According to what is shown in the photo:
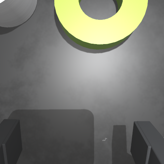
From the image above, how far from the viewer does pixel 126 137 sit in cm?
15.1

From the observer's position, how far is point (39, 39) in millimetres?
153

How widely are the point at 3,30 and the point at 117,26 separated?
9.3 centimetres

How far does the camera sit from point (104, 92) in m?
0.152

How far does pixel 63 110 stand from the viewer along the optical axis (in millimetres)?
152

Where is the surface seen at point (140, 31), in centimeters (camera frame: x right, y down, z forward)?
(4.7, -4.1, 15.3)

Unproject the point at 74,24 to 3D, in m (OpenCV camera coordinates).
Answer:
(-0.005, -0.042, 0.134)

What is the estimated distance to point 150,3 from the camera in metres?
0.154

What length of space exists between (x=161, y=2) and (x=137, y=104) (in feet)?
0.277

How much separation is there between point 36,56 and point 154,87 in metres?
0.099

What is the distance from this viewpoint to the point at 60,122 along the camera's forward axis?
0.152 meters

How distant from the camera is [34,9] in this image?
0.505 feet

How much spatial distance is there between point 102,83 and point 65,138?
0.054 meters

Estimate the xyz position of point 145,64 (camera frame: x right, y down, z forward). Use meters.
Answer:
(0.051, -0.014, 0.153)

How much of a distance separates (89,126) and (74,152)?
2.4cm

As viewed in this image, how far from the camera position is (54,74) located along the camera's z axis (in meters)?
0.153

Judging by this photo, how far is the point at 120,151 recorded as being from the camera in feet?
0.496
